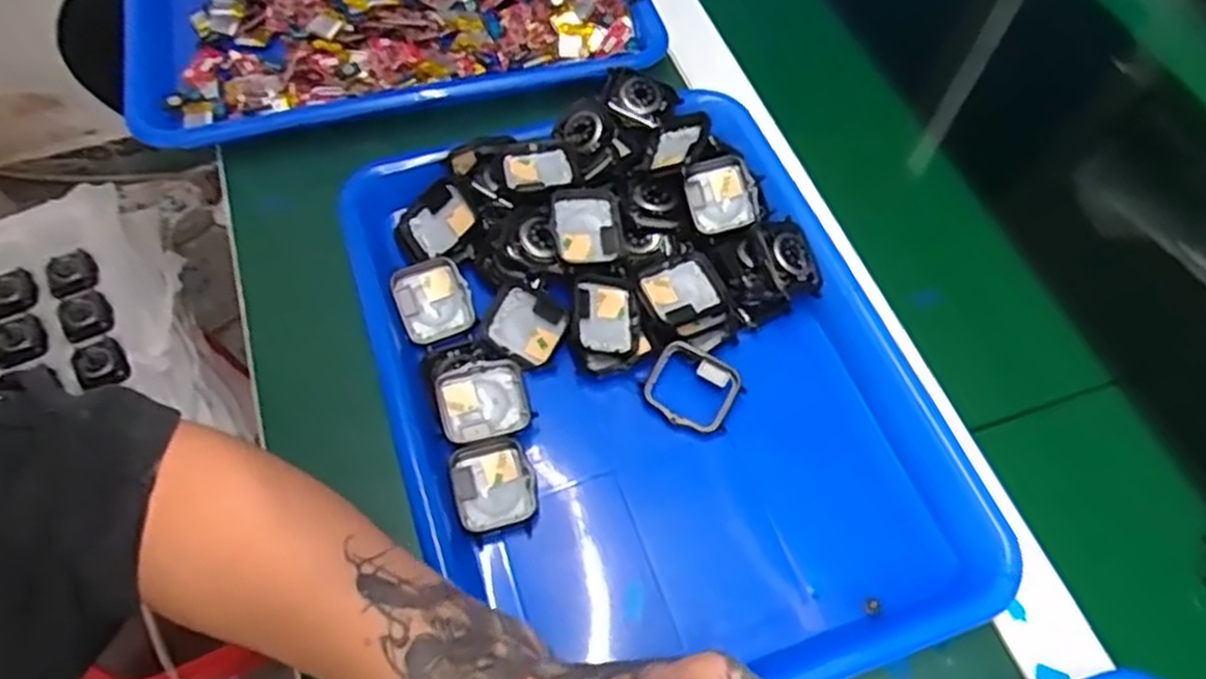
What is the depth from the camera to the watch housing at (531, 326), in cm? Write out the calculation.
Opposite edges: (492, 306), (559, 343)
Actual size across the line of sight ≈ 4.1 cm
Size in the image = √((559 - 492)² + (343 - 306)²) = 77 px
Focal length ≈ 790 px
Depth = focal length · actual size / size in the image = 790 · 4.1 / 77 = 42.1 cm
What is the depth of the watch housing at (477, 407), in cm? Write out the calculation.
Opposite edges: (437, 410), (525, 390)
Actual size across the line of sight ≈ 4.4 cm
Size in the image = √((525 - 437)² + (410 - 390)²) = 90 px
Depth = focal length · actual size / size in the image = 790 · 4.4 / 90 = 38.6 cm
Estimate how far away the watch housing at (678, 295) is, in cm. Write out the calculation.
Opposite edges: (648, 308), (720, 280)
Actual size across the line of sight ≈ 4.1 cm
Size in the image = √((720 - 648)² + (308 - 280)²) = 77 px
Depth = focal length · actual size / size in the image = 790 · 4.1 / 77 = 42.1 cm
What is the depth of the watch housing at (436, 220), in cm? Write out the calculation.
Opposite edges: (402, 248), (468, 203)
Actual size across the line of sight ≈ 4.5 cm
Size in the image = √((468 - 402)² + (248 - 203)²) = 80 px
Depth = focal length · actual size / size in the image = 790 · 4.5 / 80 = 44.4 cm
